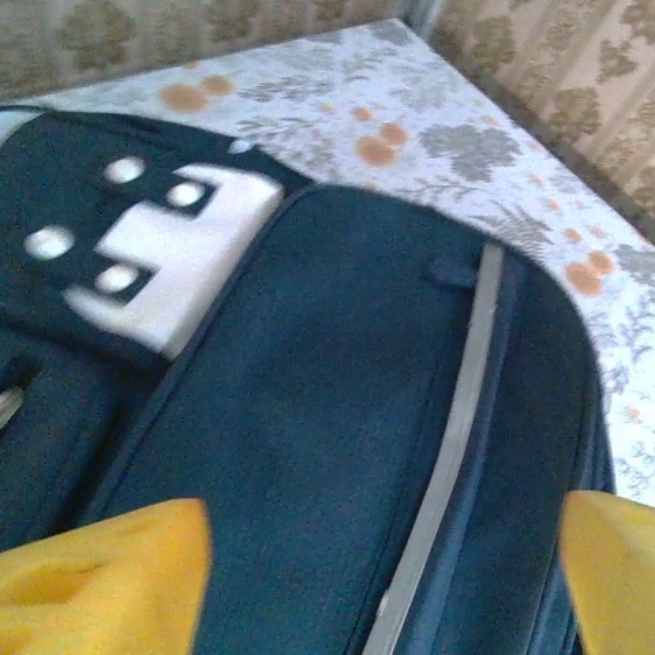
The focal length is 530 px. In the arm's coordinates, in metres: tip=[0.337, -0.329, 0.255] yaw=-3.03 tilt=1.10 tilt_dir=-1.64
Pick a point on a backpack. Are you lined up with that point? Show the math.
Backpack: pixel (317, 437)
Spot straight below the gripper: (278, 611)
Offset right in the picture ≈ 0.009 m
Offset up in the picture ≈ 0.063 m
Picture right, in the arm's axes = (cos(yaw), sin(yaw)) = (cos(-3.03), sin(-3.03)) = (-0.994, -0.111)
Picture up, in the arm's axes = (-sin(yaw), cos(yaw)) = (0.111, -0.994)
Move = offset right · picture right + offset up · picture up = 0.009 · (-0.994, -0.111) + 0.063 · (0.111, -0.994) = (-0.002, -0.064) m
Goal = tip + move = (0.337, -0.329) + (-0.002, -0.064) = (0.335, -0.393) m
Distance to move = √((-0.002)² + (-0.064)²) = 0.064 m
Lined up (within 0.02 m)? 0.064 ≥ 0.02, so no
